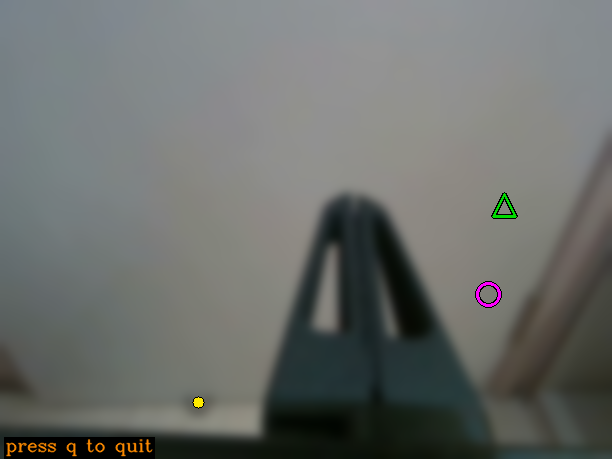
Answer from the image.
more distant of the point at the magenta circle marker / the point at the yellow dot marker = The point at the yellow dot marker
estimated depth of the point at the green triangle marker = 57 centimetres
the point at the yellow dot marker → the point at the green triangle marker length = 69 centimetres
